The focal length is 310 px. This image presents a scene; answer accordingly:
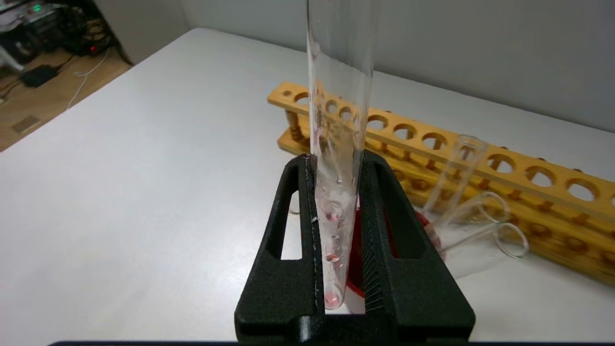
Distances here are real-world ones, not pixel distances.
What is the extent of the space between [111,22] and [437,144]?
101.4cm

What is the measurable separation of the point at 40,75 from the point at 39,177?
2266mm

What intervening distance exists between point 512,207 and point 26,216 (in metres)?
0.571

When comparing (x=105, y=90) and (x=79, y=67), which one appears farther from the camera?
(x=79, y=67)

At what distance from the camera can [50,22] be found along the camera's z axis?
7.245 ft

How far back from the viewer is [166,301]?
30.9 cm

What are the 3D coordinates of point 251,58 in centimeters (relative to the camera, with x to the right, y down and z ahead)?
(-11.0, -22.1, 58.3)

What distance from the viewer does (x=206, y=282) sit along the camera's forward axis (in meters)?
0.317

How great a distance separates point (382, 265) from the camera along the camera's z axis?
0.283 feet

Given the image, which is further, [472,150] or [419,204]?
[419,204]

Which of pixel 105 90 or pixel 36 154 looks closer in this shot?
pixel 36 154

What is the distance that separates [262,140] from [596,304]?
1.296ft

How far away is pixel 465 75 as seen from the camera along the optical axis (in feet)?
1.466

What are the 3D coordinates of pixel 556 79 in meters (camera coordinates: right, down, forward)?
(0.306, -0.121, 0.385)

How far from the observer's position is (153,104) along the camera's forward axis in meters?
0.522

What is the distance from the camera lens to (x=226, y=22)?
0.636 meters

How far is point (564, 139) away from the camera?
38.7 centimetres

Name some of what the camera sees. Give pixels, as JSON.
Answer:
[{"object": "tube", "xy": [336, 144]}]
